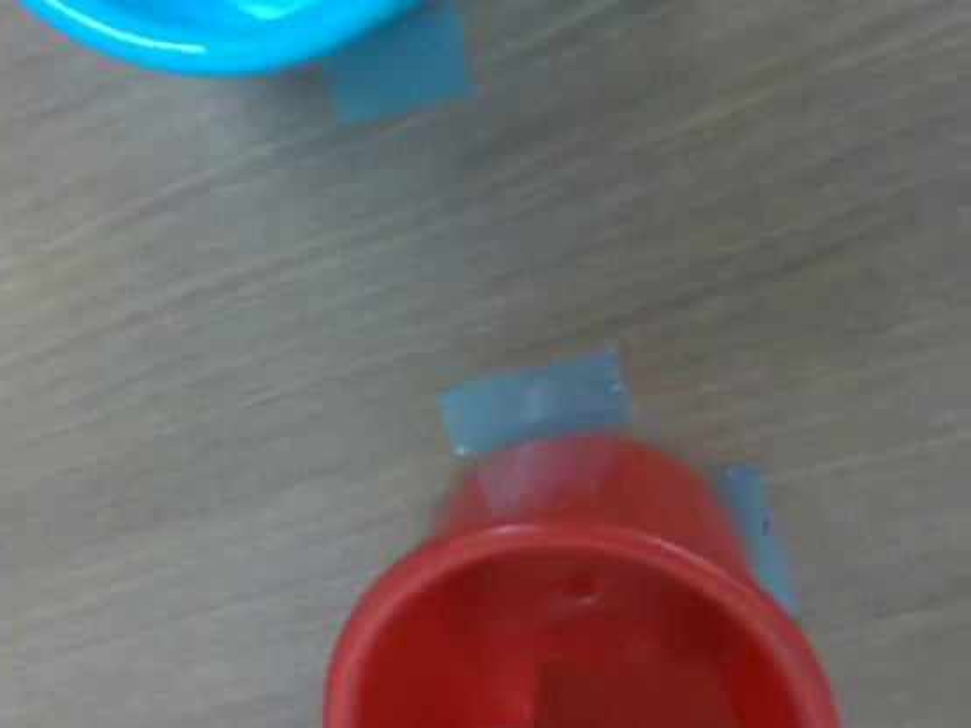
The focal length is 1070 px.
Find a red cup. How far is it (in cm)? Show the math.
Pixel: (580, 547)
Endpoints: (335, 649), (793, 623)
Apparent size = √((793 - 335)² + (649 - 623)²) = 459 px
Physical size ≈ 8.3 cm
Depth = focal length · physical size / apparent size = 1070 · 8.3 / 459 = 19.3 cm
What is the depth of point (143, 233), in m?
0.265
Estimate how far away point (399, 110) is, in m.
0.244
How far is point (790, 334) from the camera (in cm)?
24.2
